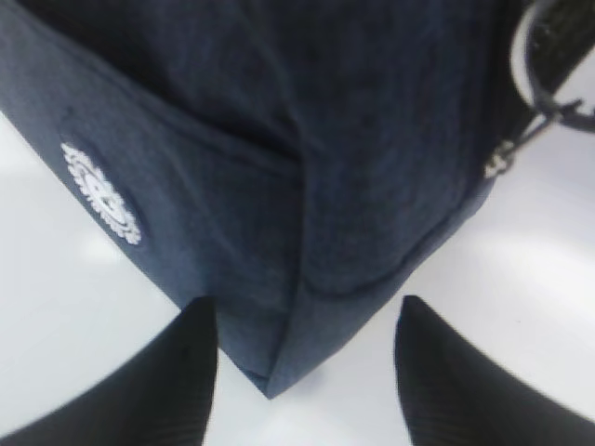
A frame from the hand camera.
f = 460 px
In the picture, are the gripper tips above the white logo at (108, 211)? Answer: No.
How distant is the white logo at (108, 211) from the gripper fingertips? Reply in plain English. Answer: Straight-line range from the fingertips to the white logo at (108, 211): 6.9 cm.
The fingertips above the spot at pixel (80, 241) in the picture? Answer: No.
